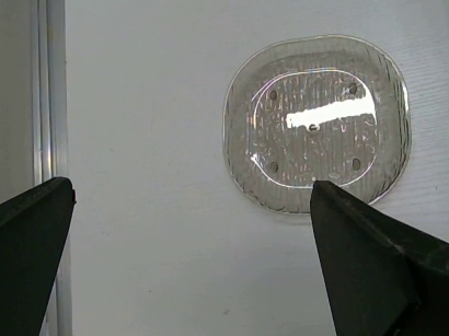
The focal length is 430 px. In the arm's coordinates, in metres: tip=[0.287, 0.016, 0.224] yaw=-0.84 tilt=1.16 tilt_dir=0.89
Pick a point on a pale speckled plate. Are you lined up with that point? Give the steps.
Pale speckled plate: at (318, 109)
Going straight down, the gripper lands at: (289, 223)
Gap right in the picture ≈ 0.028 m
Gap up in the picture ≈ 0.091 m
Picture right, in the arm's axes = (cos(yaw), sin(yaw)) = (cos(-0.84), sin(-0.84)) = (0.667, -0.745)
Picture up, in the arm's axes = (-sin(yaw), cos(yaw)) = (0.745, 0.667)
Move = gap right × picture right + gap up × picture up = 0.028 × (0.667, -0.745) + 0.091 × (0.745, 0.667) = (0.086, 0.040) m
New position = tip + move = (0.287, 0.016) + (0.086, 0.040) = (0.373, 0.056) m
Length of the move = √(0.086² + 0.040²) = 0.095 m
Lined up (within 0.02 m)? 0.095 ≥ 0.02, so no
